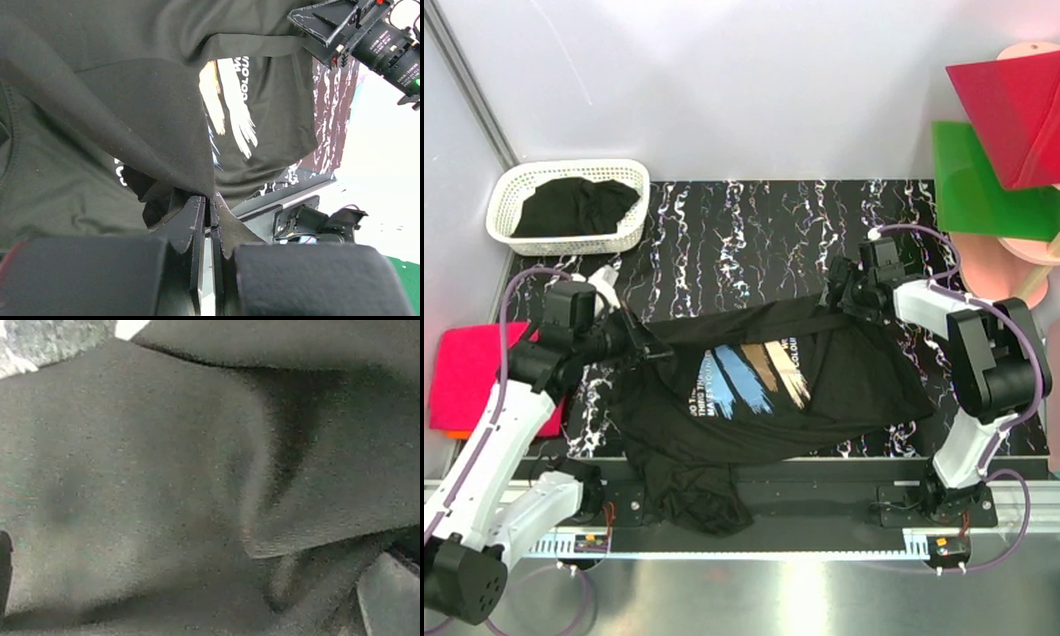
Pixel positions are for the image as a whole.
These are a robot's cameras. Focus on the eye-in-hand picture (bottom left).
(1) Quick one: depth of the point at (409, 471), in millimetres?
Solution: Depth: 122 mm.
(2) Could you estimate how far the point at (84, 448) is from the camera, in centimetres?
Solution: About 16.3 cm from the camera.
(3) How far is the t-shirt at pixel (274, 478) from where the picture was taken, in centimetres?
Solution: 13.3 cm from the camera.
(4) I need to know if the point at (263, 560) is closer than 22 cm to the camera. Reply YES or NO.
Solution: YES
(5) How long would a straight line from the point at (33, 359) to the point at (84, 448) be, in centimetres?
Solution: Roughly 3.2 cm in a straight line.
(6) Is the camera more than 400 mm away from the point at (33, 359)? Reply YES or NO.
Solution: NO
